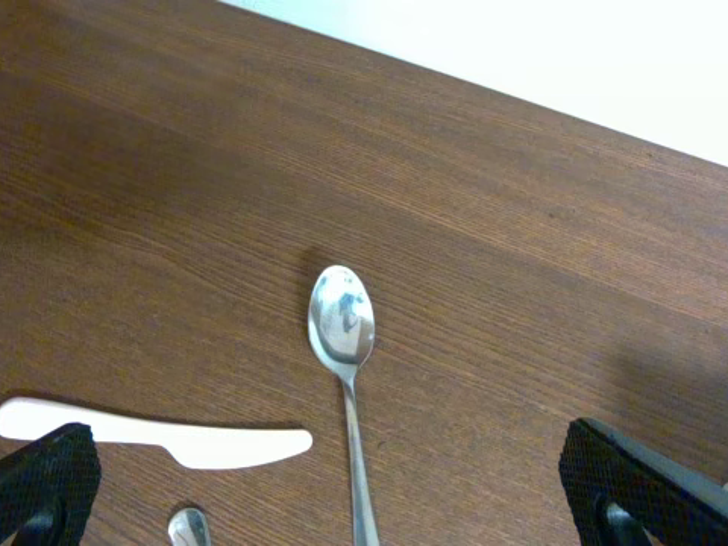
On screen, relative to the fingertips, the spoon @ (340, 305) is higher.
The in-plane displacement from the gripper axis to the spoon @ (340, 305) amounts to 0.4 cm to the right and 7.5 cm down.
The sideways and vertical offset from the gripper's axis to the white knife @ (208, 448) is 7.0 cm to the left and 13.7 cm down.
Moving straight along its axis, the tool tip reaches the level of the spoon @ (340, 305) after 18.7 cm.
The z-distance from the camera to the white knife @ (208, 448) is 27.6 cm.
